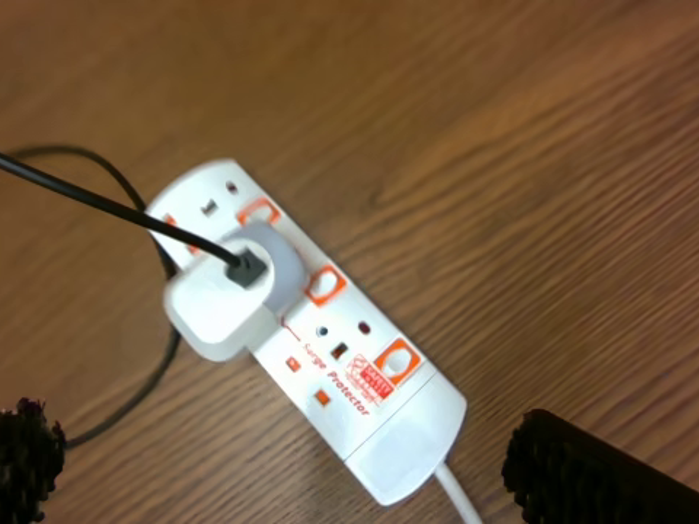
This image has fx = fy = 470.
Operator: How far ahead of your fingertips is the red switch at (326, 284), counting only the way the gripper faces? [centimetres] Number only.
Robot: 15.1
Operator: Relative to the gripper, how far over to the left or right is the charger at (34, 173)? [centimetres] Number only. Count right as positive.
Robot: -8.4
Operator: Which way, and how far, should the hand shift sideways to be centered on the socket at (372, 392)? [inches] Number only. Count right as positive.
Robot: +1.5
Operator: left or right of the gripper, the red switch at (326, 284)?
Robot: right
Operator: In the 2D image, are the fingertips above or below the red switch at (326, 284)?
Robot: below
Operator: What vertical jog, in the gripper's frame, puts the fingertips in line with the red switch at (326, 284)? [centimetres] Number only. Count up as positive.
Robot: -4.5
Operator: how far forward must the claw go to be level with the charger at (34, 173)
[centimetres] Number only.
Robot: 7.9
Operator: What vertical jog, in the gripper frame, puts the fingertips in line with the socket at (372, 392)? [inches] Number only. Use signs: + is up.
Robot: -3.3
